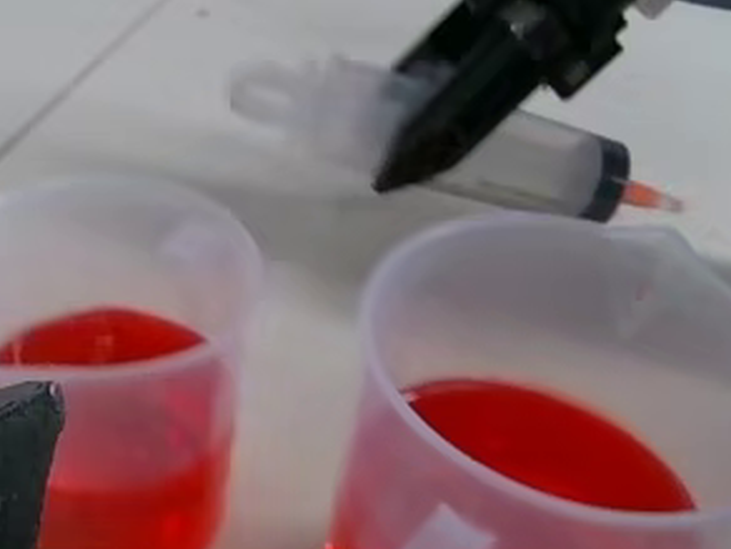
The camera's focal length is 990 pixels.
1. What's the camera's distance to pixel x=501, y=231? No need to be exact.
24 cm
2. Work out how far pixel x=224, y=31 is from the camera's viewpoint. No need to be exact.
53 cm
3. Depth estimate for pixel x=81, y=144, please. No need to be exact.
42 cm
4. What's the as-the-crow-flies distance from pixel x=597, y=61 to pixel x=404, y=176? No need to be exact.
8 cm
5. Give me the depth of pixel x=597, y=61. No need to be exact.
35 cm
